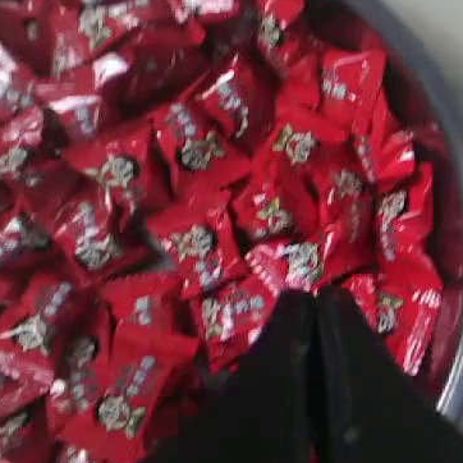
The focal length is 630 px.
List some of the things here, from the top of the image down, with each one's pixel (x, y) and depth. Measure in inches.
red wrapped candy: [351, 82]; 8.3 in
red wrapped candy: [239, 96]; 8.5 in
red wrapped candy: [200, 160]; 8.7 in
red wrapped candy: [275, 201]; 8.2 in
red wrapped candy: [86, 227]; 8.6 in
red wrapped candy: [197, 234]; 8.5 in
red wrapped candy: [147, 301]; 8.6 in
red wrapped candy: [407, 315]; 8.3 in
red wrapped candy: [229, 319]; 8.4 in
red wrapped candy: [83, 379]; 8.4 in

